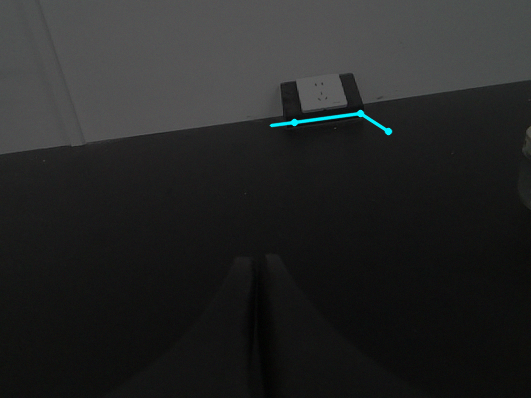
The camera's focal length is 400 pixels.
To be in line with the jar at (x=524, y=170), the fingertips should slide 27.2 cm to the right.
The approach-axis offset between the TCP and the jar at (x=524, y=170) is 27.9 cm.
